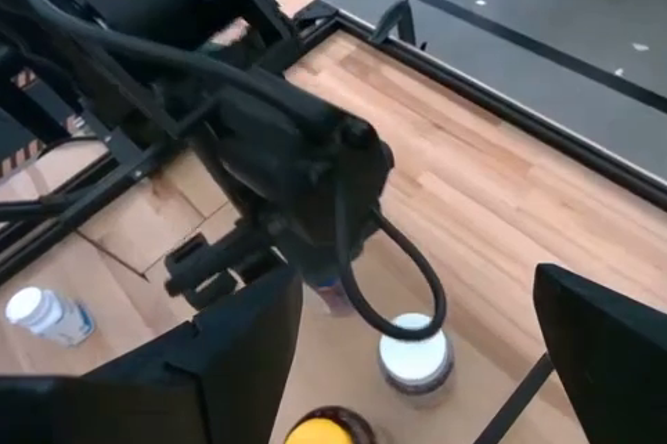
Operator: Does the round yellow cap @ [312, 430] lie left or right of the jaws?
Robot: Left for the round yellow cap @ [312, 430].
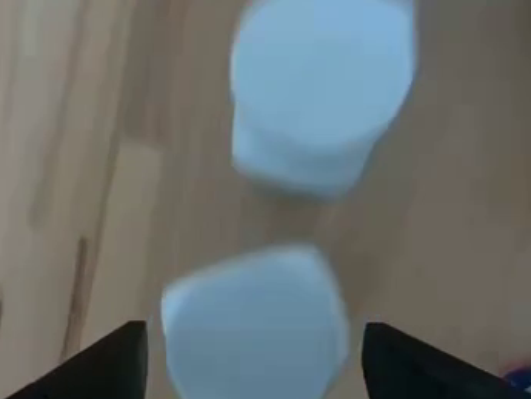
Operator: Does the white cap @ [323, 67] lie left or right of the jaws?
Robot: Right for the white cap @ [323, 67].
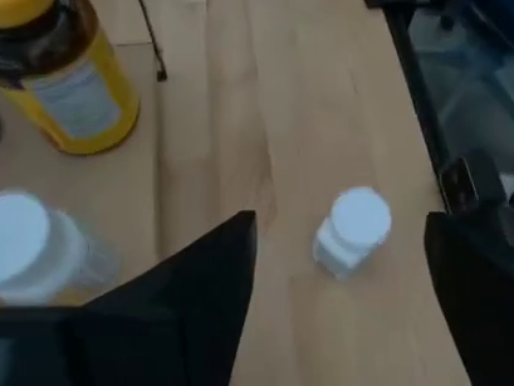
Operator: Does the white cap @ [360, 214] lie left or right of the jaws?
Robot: Right for the white cap @ [360, 214].
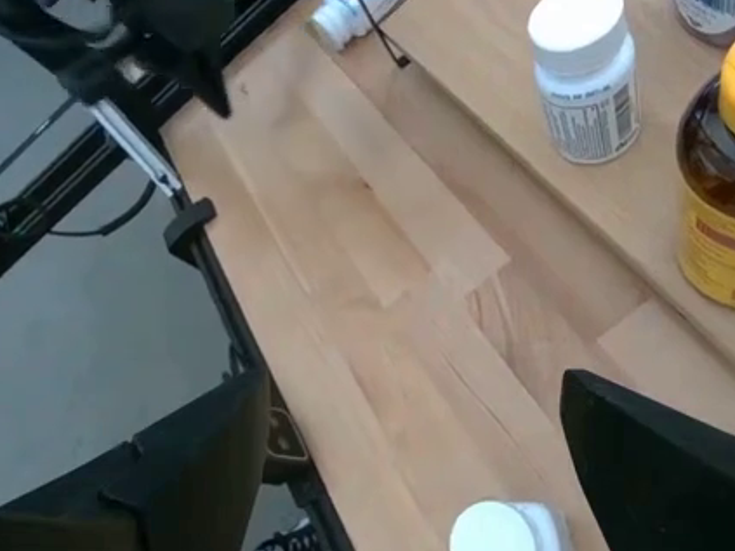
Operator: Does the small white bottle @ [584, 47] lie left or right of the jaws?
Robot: Right for the small white bottle @ [584, 47].
